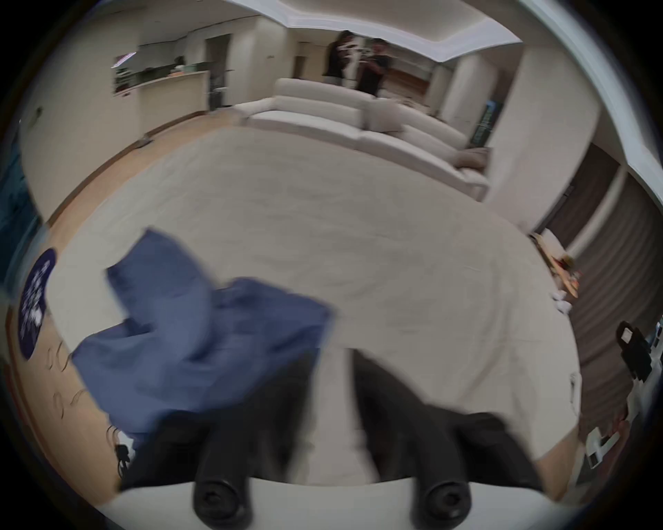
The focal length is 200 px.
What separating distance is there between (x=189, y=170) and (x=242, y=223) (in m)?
0.329

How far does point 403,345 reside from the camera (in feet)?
0.912

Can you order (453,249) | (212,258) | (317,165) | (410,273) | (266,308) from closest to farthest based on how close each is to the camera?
(266,308)
(212,258)
(410,273)
(453,249)
(317,165)

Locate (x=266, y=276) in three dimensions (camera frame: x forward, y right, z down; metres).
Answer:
(0.297, -0.103, 0.017)

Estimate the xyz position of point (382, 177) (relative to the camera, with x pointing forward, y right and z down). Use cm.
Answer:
(63.8, 18.2, -31.7)

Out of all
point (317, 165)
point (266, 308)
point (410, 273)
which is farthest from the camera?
point (317, 165)

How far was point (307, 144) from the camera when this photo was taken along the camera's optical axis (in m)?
0.693

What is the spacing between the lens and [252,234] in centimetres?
34.3

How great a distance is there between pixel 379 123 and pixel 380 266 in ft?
6.735

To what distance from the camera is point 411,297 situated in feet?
1.110

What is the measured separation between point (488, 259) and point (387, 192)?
1.316 ft

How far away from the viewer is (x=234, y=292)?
0.697 feet

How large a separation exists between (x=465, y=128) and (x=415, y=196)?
3440 millimetres

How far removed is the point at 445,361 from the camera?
274 mm

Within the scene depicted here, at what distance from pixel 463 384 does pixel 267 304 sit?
34.8 cm

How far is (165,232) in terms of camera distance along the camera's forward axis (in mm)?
296

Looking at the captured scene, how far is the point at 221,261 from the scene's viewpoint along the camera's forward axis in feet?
0.964

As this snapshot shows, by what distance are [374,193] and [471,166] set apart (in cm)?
183.2

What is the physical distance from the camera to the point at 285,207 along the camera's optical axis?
408 mm

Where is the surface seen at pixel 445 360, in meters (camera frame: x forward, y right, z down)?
(0.275, 0.196, 0.163)

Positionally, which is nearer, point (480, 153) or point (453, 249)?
point (453, 249)

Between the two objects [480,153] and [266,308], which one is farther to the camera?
[480,153]
